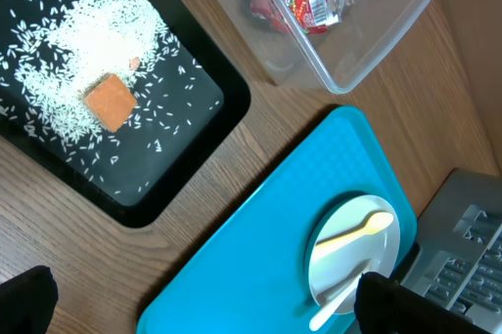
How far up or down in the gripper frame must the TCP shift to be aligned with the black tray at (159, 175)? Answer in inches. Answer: Down by 3.2 inches
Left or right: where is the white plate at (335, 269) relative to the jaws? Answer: Right
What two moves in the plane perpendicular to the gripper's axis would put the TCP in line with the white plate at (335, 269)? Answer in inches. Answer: Right by 7.6 inches and down by 10.6 inches
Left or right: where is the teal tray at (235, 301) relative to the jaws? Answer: Right
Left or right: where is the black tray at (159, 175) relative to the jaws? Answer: Left
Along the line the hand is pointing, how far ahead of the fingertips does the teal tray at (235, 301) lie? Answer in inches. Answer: Around 8.9 inches
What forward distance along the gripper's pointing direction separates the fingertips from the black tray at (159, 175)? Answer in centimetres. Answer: Around 23.3 centimetres
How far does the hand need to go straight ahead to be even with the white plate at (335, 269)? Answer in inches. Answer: Around 11.5 inches
